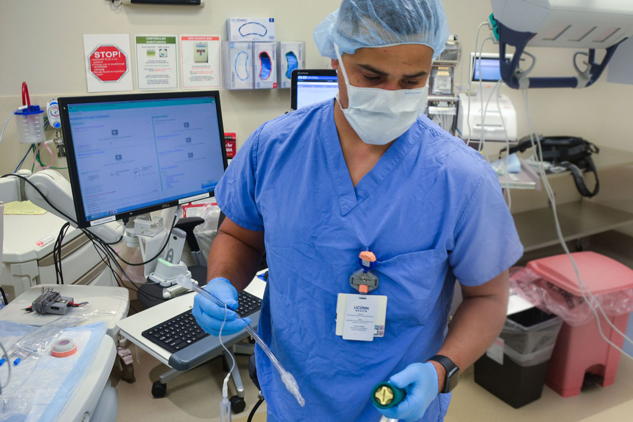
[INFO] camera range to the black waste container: 260 cm
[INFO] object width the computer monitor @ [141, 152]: 43 cm
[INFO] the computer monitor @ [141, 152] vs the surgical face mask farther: the computer monitor
